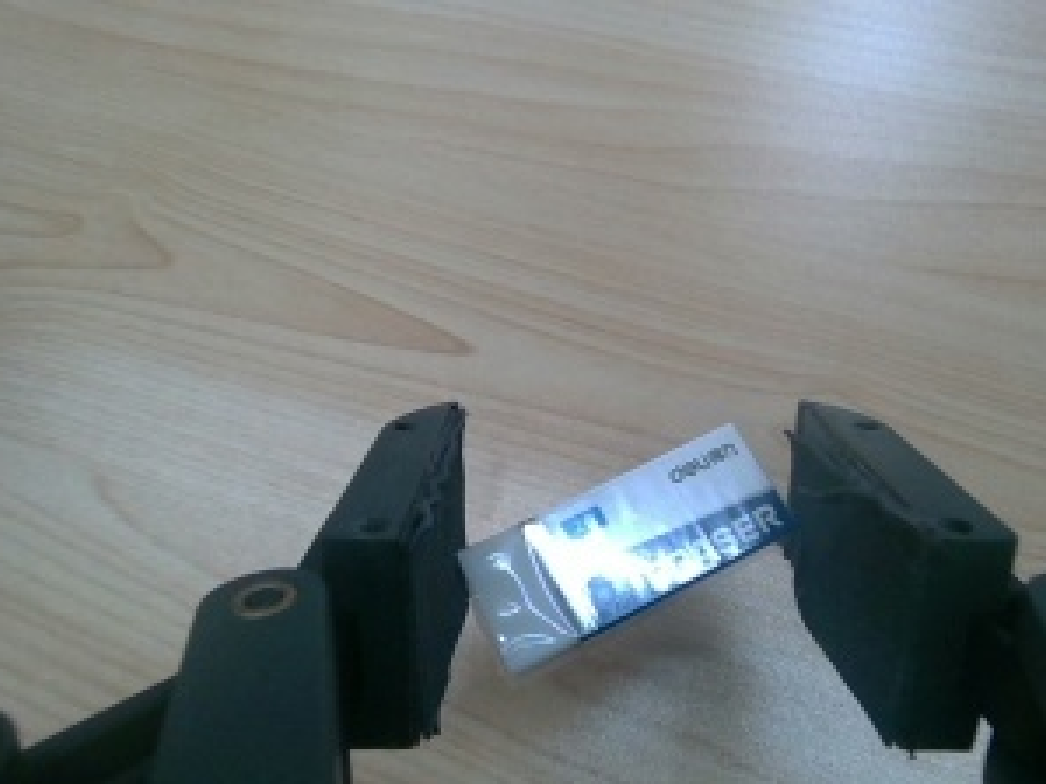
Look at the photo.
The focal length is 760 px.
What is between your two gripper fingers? A wrapped eraser
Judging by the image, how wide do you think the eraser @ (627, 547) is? 0.015 m
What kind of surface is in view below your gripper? A light wood-grain surface
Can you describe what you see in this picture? A small white and blue eraser in shiny plastic wrapping is between the two black fingers of my gripper, above a light wood-grain surface.
